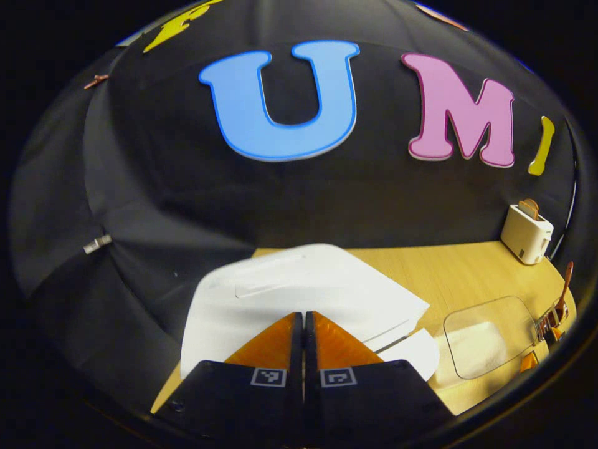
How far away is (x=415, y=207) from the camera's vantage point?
44.8 cm

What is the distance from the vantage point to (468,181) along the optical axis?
36.4cm

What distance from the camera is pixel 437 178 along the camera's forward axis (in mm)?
379

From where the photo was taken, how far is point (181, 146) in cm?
39.2

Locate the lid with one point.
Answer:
(292, 293)

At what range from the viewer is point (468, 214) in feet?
1.43

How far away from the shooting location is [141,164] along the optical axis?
0.42m

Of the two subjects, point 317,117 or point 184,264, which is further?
point 184,264

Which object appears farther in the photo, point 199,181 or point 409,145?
point 199,181

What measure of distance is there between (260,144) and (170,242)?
472 millimetres

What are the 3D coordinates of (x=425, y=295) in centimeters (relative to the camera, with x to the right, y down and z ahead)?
(31.6, 20.0, 39.6)

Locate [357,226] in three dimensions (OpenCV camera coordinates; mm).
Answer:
(156, 6, 512)

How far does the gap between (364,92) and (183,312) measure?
89.1cm

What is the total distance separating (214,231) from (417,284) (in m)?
0.61

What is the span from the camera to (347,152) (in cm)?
37.5

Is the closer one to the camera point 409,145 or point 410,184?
point 409,145

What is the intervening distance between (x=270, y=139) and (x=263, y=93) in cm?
11.2

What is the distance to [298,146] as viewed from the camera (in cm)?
37.3
